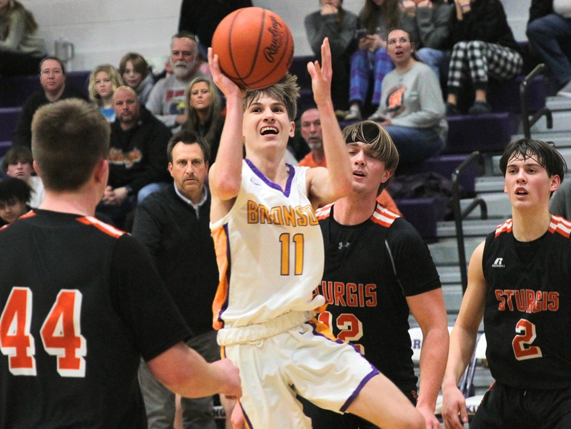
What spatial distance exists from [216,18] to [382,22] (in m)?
2.56

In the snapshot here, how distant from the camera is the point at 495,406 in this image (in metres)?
8.47

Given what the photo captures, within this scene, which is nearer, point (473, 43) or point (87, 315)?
point (87, 315)

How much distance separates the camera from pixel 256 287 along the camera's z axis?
7.52 metres

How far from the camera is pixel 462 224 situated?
16370 mm

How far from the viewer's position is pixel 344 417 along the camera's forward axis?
826 cm

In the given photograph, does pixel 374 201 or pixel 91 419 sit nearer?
pixel 91 419

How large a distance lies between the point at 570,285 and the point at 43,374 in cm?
369

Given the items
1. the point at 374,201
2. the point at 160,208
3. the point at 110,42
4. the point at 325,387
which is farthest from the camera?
the point at 110,42

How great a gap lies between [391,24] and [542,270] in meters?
10.1

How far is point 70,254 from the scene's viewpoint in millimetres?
5281

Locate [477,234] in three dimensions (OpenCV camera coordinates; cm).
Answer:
(176, 18, 1653)

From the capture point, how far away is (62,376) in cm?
523

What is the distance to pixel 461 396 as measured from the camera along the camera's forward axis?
8381 millimetres

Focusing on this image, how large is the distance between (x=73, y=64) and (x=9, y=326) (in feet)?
64.5

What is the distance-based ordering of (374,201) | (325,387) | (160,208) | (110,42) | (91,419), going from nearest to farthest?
(91,419), (325,387), (374,201), (160,208), (110,42)

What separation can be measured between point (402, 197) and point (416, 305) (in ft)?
26.3

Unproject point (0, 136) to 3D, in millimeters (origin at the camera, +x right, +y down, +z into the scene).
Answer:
(-3476, -949, 22056)

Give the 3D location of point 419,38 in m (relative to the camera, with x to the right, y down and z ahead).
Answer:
(1.39, -1.82, 18.78)

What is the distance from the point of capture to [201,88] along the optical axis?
51.8 ft

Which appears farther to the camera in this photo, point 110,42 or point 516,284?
point 110,42

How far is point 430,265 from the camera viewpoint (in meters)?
8.43

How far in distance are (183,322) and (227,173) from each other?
187 cm
